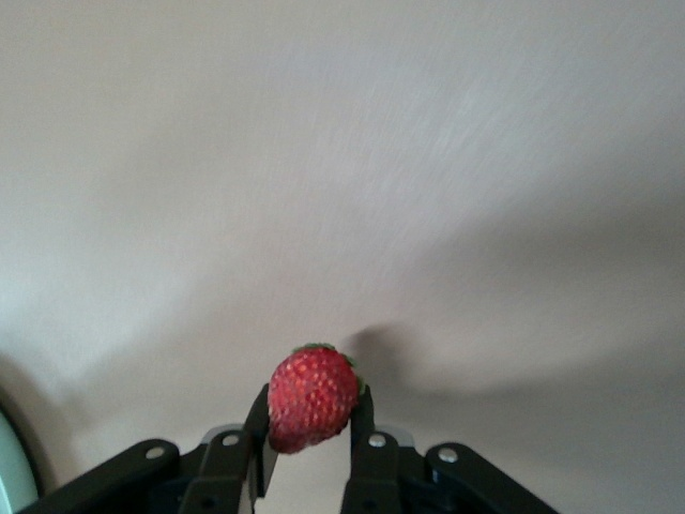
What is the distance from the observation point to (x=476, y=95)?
13.5cm

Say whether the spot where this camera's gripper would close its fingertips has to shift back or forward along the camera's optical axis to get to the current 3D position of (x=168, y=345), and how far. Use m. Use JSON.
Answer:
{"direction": "forward", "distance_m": 0.053}

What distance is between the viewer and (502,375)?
14.6 cm

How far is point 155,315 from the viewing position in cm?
21.8

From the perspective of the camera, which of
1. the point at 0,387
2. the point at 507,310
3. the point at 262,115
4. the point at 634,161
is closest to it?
the point at 634,161

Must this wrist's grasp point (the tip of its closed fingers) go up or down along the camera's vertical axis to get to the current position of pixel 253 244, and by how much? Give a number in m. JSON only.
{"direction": "up", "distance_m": 0.066}

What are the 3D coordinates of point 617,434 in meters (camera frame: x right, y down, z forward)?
(0.088, 0.057, 0.133)

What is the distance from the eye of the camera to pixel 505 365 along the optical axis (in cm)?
14.5

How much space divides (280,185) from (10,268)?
0.221m

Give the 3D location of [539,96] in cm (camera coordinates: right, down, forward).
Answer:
(6.0, -5.0, 12.7)

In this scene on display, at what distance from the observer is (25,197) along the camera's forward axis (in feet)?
0.825

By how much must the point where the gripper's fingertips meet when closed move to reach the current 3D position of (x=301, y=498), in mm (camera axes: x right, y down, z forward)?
(-10, 53, 30)

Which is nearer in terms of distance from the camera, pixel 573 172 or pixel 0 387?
pixel 573 172

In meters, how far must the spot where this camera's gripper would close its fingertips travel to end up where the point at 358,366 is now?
0.023

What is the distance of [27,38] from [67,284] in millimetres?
139

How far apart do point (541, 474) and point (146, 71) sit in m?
0.238

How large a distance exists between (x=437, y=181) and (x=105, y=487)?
130 millimetres

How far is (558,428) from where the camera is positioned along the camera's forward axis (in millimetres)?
141

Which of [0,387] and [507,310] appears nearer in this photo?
[507,310]

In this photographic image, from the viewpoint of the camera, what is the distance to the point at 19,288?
0.270 m

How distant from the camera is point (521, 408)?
14.5 cm

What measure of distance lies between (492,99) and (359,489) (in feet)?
0.392

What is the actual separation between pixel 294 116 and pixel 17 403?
297 mm

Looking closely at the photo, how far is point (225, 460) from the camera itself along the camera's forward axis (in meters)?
0.109

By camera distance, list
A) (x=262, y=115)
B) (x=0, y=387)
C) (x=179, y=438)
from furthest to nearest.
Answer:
(x=0, y=387) → (x=179, y=438) → (x=262, y=115)

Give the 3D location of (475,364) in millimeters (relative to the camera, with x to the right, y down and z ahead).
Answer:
(47, 38, 149)
